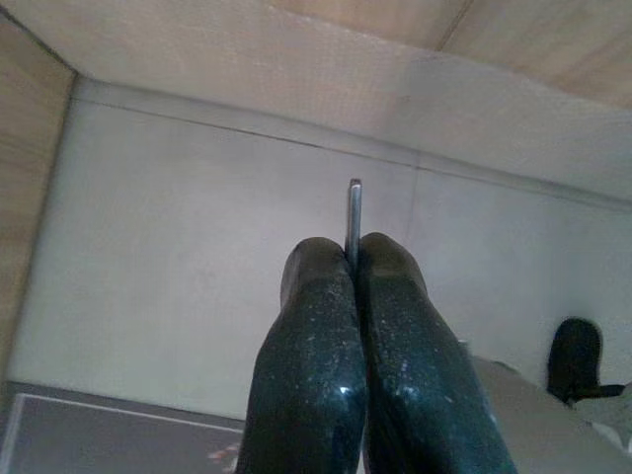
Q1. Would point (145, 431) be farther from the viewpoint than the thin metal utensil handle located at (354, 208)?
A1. yes

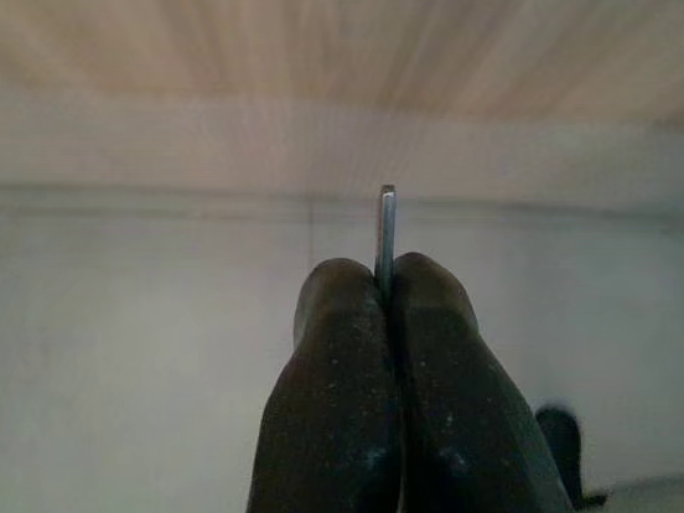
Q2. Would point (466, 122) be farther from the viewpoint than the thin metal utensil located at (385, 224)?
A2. yes

